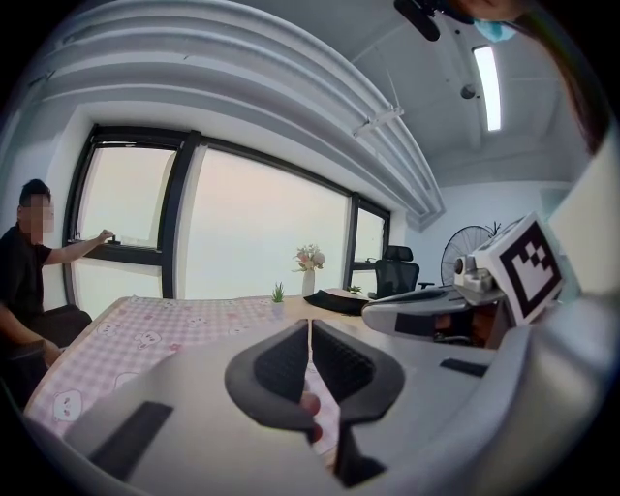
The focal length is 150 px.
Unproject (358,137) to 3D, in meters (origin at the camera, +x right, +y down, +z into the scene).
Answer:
(0.404, -0.914, 1.001)

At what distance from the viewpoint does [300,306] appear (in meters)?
0.741

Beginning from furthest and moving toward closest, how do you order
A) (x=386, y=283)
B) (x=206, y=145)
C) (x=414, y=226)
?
(x=414, y=226)
(x=386, y=283)
(x=206, y=145)

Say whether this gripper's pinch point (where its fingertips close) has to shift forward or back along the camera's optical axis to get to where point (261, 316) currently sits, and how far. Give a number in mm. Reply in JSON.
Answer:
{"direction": "forward", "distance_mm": 466}

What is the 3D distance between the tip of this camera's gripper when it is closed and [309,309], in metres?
0.661

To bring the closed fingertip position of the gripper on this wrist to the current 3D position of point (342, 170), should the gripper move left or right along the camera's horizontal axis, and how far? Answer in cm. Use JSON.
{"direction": "right", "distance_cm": 29.2}

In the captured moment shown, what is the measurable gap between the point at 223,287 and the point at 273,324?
0.714 m

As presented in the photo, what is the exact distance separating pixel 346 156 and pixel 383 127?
413 mm

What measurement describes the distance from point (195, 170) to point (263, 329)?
3.741ft

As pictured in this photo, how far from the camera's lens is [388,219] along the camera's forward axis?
7.215 feet

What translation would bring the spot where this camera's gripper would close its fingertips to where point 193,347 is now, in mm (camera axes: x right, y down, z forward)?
(-337, 228, 190)

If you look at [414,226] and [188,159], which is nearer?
[188,159]

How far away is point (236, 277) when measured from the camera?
1.068 meters

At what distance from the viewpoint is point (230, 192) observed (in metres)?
1.004

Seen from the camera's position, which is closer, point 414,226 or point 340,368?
point 340,368

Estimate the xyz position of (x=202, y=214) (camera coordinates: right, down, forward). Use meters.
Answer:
(-0.775, -0.243, 0.911)

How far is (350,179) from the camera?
4.536 ft

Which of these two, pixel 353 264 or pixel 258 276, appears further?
pixel 353 264

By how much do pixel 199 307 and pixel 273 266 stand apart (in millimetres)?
739

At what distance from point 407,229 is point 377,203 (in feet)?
2.268

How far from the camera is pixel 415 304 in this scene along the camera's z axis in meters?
0.114

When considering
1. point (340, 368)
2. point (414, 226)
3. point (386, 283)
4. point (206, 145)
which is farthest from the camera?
point (414, 226)

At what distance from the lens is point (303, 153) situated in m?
1.035

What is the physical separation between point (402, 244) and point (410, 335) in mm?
2348

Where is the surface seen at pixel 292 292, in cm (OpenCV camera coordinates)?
(-16.9, 42.2, 135.3)

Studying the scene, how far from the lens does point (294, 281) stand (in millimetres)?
1363

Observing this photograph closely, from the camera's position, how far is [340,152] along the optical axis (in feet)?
3.829
